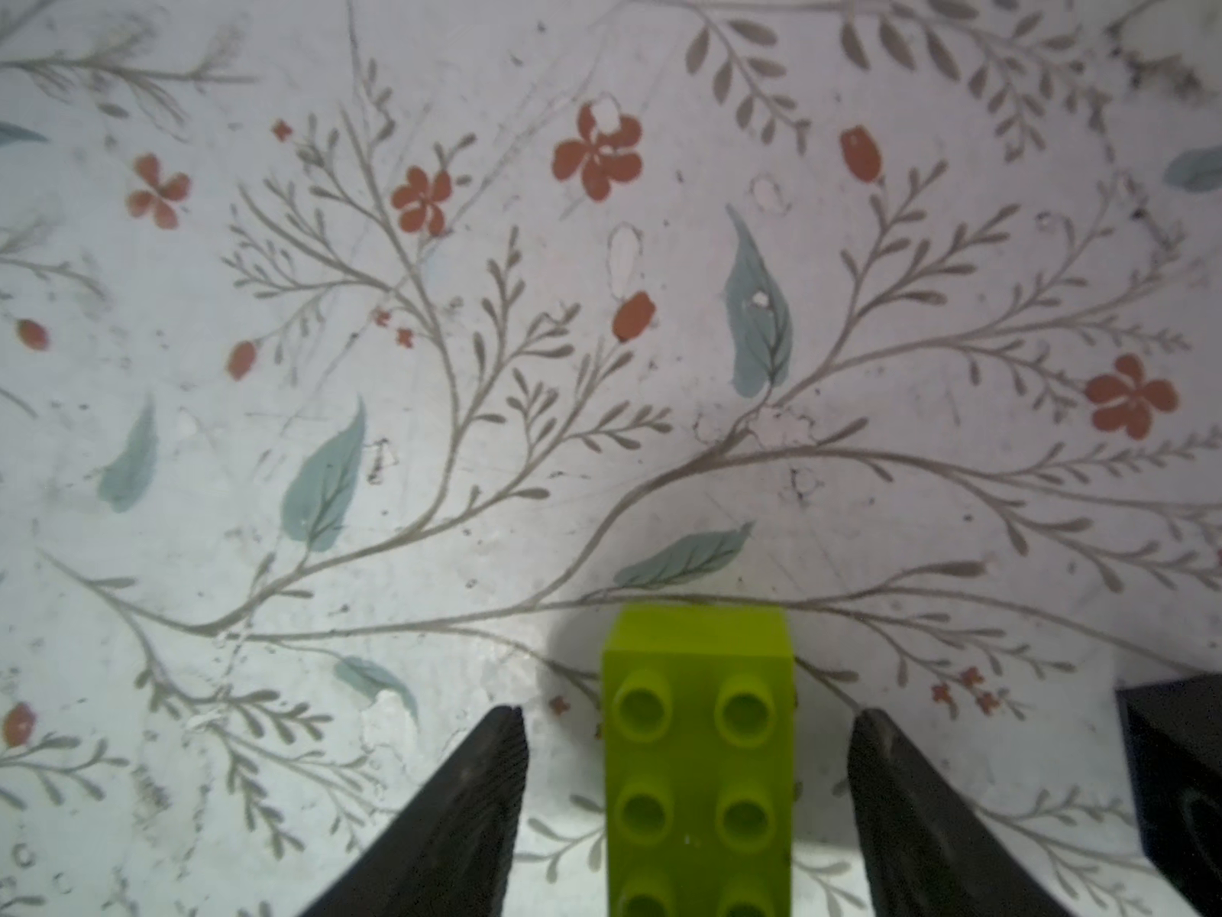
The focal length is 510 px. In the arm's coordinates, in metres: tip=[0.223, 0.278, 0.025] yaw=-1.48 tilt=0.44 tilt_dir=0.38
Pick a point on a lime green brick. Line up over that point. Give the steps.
Lime green brick: pixel (696, 666)
Where the gripper would land: (690, 741)
Offset right in the image ≈ 0.003 m
Offset up in the image ≈ 0.019 m
Image right, in the arm's axes = (cos(yaw), sin(yaw)) = (cos(-1.48), sin(-1.48)) = (0.091, -0.996)
Image up, in the arm's axes = (-sin(yaw), cos(yaw)) = (0.996, 0.091)
Move = offset right × image right + offset up × image up = 0.003 × (0.091, -0.996) + 0.019 × (0.996, 0.091) = (0.019, -0.001) m
Target = tip + move = (0.223, 0.278) + (0.019, -0.001) = (0.242, 0.277) m
Length of the move = √(0.019² + (-0.001)²) = 0.019 m
Lined up before the move (within 0.02 m)? 0.019 < 0.02, so yes
